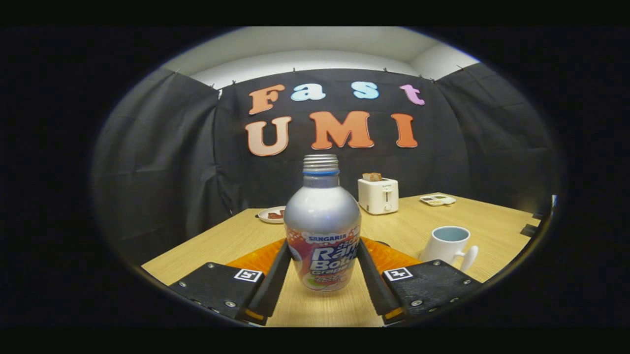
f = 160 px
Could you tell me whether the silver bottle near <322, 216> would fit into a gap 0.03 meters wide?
nope
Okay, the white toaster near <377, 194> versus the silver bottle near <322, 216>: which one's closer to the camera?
the silver bottle
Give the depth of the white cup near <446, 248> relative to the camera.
roughly 17.8 centimeters
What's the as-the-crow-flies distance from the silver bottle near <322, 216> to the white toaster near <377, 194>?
roughly 53.1 centimeters
